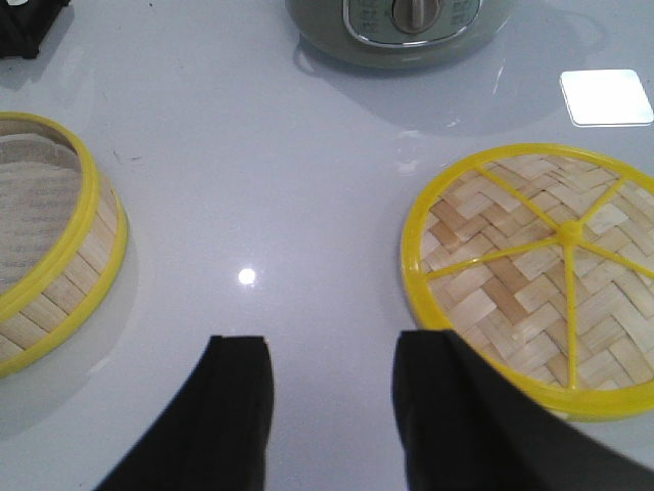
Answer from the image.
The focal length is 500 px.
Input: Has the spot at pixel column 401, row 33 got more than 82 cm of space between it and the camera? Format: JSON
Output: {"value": false}
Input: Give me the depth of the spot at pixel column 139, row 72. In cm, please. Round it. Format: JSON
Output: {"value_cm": 56}
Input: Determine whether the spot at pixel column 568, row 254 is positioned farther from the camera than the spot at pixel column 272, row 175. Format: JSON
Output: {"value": false}
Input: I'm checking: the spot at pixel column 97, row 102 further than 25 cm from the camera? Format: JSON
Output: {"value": true}
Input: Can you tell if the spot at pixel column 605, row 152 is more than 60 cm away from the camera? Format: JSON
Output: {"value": false}
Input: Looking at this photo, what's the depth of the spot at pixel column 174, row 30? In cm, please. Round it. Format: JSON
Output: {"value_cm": 60}
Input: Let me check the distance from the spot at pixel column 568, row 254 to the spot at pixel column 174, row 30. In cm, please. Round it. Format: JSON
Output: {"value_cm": 50}
